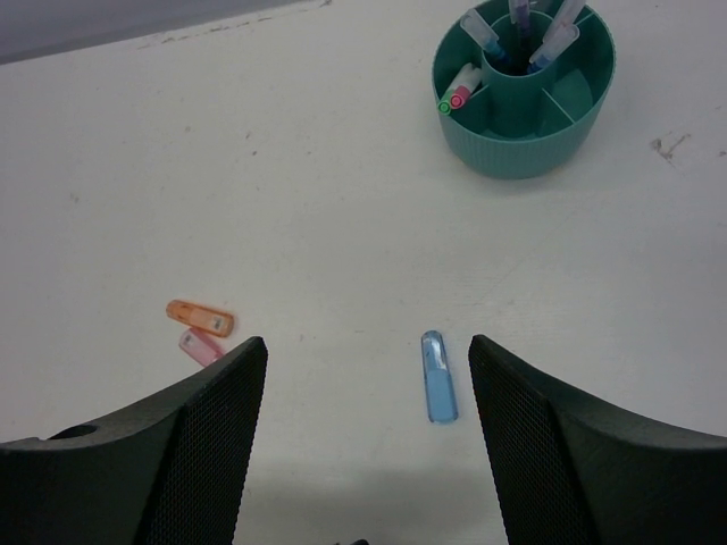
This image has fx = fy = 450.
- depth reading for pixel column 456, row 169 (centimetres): 46.9
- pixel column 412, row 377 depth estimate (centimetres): 43.3
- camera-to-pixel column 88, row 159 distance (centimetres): 59.9
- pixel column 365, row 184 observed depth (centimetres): 49.1
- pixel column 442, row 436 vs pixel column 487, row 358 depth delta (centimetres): 28.7
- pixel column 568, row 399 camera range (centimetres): 9.2
